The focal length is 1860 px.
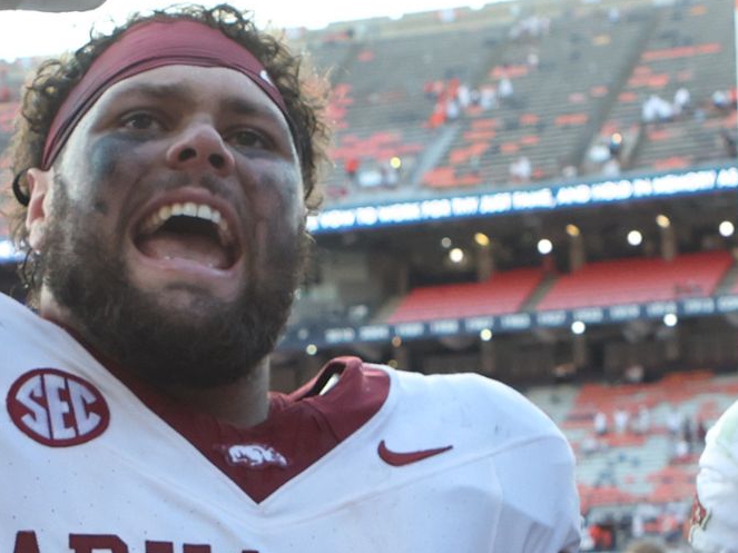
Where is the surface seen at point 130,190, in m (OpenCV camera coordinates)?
(-0.29, -0.10, 2.25)

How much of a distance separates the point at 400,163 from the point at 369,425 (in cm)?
3298

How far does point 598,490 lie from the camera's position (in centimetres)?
2869

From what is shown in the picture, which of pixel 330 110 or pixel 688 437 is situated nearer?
pixel 330 110

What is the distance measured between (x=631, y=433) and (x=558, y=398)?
2042mm

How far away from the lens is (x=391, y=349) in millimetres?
33264

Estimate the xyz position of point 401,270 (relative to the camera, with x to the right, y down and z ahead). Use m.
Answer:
(0.60, -0.10, 35.12)

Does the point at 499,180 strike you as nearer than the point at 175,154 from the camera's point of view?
No

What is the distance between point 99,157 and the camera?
228 cm

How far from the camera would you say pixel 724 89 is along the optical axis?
34545 mm

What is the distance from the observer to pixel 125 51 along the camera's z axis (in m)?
2.38

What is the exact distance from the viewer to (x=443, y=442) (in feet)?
7.62

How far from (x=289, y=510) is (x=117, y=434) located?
22 centimetres

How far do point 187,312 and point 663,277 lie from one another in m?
30.6

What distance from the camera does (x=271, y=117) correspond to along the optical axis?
7.85 ft

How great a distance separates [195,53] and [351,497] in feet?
1.98

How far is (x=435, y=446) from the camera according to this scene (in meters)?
2.31

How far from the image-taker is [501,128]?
35.5 meters

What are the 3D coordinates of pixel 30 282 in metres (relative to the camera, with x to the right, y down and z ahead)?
(-0.46, 0.01, 2.50)

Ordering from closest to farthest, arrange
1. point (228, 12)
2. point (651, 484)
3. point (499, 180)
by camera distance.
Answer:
point (228, 12) → point (651, 484) → point (499, 180)

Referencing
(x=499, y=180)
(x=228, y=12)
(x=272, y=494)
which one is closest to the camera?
(x=272, y=494)

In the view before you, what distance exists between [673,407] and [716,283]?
2373 mm

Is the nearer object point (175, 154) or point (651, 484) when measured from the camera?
point (175, 154)
